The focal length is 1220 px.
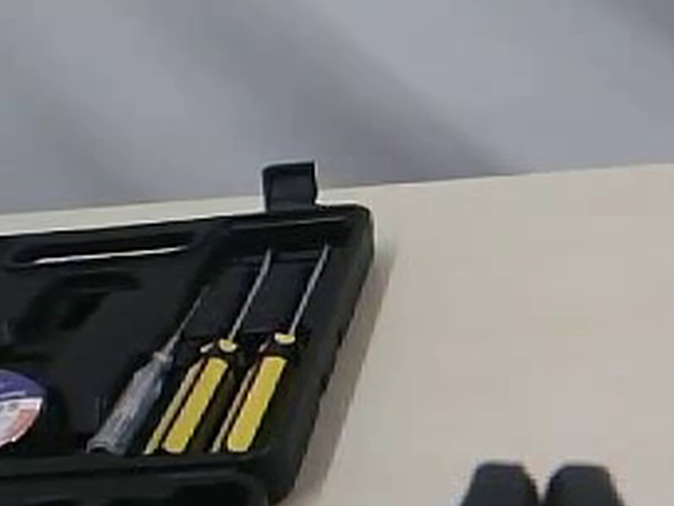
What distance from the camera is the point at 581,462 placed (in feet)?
1.418

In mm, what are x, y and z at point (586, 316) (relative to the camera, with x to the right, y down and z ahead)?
(108, 28, 524)

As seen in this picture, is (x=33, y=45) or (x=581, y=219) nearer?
(x=581, y=219)

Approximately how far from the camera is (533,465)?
17.27 inches

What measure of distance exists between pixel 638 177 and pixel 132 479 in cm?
33.2

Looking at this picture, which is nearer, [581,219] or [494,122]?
[581,219]

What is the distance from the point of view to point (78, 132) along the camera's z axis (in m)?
0.935

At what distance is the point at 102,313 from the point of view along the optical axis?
1.853ft

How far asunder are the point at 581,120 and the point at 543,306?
340 mm

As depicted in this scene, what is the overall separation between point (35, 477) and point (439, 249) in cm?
23.8

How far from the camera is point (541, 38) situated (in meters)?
0.837

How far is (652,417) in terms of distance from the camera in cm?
44.9

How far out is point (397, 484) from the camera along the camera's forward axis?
44.6 centimetres

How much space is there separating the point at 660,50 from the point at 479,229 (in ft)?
0.919

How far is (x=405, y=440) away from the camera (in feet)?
1.542

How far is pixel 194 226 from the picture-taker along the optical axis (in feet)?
2.052

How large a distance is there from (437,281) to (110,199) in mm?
431

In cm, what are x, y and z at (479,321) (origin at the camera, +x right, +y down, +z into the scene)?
(6.3, 3.0, 53.8)

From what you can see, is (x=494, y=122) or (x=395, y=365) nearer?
(x=395, y=365)

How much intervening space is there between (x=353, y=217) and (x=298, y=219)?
0.090ft

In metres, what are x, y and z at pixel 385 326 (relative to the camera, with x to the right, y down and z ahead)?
(0.022, 0.033, 0.553)
